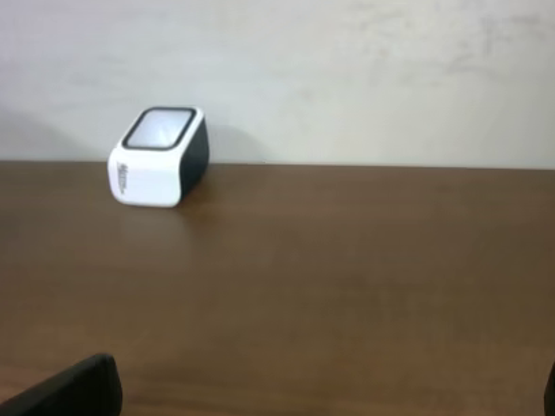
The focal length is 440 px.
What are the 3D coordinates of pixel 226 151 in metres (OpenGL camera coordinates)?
(-0.071, 0.082, -0.657)

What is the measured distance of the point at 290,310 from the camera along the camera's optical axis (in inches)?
14.42

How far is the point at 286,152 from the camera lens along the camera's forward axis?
640 mm

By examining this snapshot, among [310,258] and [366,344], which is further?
[310,258]

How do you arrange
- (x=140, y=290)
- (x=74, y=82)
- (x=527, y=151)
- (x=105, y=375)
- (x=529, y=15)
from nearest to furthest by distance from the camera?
1. (x=105, y=375)
2. (x=140, y=290)
3. (x=529, y=15)
4. (x=527, y=151)
5. (x=74, y=82)

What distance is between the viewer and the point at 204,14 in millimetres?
571

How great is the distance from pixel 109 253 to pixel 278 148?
275mm

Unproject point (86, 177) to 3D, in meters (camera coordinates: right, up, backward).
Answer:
(-0.262, 0.042, -0.648)

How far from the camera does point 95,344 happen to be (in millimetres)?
353

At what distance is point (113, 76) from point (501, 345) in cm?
58.0

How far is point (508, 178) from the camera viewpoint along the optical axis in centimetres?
55.3

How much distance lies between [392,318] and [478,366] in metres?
0.074

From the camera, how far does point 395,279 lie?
1.279ft

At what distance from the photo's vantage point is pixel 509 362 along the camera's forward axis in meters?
0.295

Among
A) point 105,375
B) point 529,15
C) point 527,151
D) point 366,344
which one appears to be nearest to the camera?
point 105,375

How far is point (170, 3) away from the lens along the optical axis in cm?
57.3

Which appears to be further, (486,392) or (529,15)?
(529,15)

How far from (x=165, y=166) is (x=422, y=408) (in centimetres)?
37.6

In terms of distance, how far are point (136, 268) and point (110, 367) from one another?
359mm

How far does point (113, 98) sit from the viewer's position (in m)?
0.651

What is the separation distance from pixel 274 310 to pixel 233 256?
0.095 m

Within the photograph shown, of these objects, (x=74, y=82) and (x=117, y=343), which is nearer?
(x=117, y=343)

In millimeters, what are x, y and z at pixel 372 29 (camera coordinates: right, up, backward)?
(118, 221, -538)
